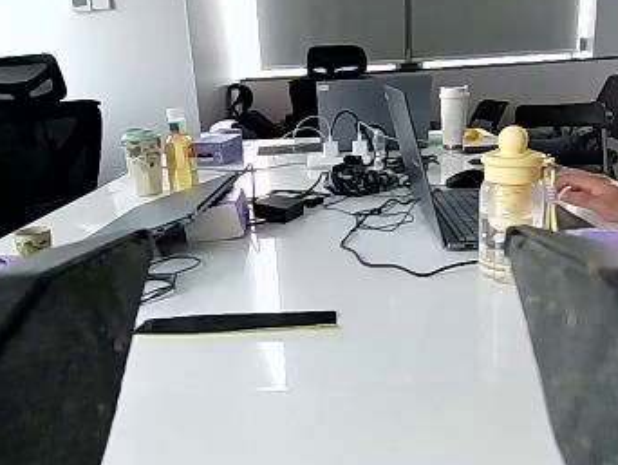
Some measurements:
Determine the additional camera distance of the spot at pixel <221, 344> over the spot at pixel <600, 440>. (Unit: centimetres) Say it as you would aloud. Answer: fifty centimetres
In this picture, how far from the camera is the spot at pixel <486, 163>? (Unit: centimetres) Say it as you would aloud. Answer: sixty-five centimetres
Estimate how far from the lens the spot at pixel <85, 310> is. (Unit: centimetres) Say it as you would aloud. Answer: eight centimetres
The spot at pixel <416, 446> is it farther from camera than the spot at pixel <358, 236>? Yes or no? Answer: no
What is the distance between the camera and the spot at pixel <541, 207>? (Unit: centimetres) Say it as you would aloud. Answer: sixty-four centimetres
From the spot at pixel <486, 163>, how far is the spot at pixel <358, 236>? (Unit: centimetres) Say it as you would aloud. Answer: twenty-seven centimetres
